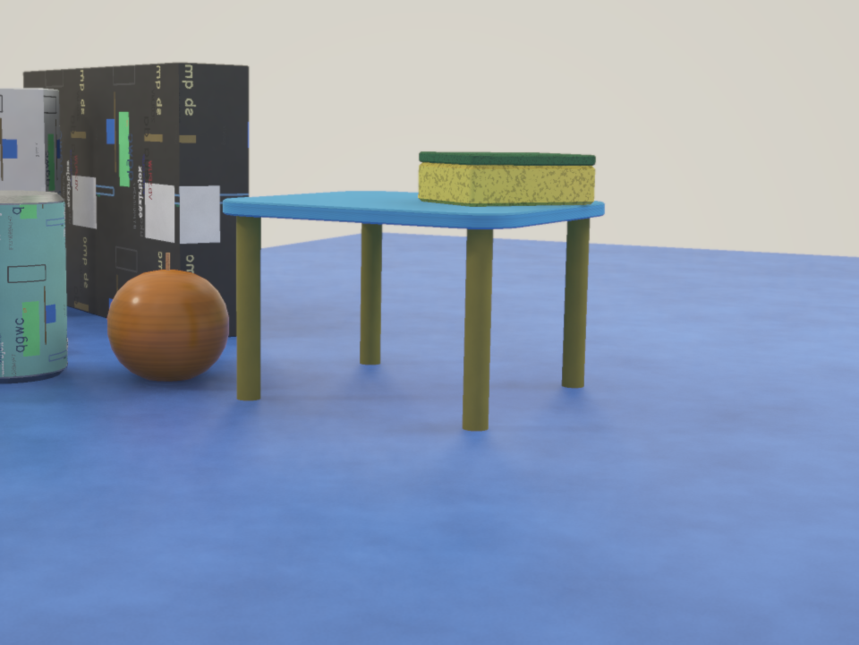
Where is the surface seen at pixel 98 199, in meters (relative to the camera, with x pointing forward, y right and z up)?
(1.052, -0.259, 0.096)

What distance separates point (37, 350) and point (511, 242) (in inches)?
43.84

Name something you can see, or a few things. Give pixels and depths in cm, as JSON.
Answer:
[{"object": "sponge", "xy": [506, 178], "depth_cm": 72.4}]

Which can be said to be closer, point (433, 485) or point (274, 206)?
point (433, 485)

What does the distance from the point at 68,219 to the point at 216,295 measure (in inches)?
14.11

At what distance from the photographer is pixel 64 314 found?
81.5 centimetres

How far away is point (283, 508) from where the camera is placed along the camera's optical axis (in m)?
0.544

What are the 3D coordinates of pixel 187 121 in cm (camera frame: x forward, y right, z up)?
(93.5, -16.9, 14.0)

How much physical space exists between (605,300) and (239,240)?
1.826 ft

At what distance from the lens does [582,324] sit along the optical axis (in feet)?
2.641

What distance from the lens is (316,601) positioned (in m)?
0.438

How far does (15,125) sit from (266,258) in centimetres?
54.2

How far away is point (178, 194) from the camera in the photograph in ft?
3.083

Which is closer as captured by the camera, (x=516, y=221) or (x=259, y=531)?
(x=259, y=531)

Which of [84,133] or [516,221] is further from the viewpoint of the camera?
[84,133]

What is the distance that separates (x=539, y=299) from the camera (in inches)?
48.34

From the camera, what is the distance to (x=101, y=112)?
103.6cm

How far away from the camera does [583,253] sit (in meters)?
0.799
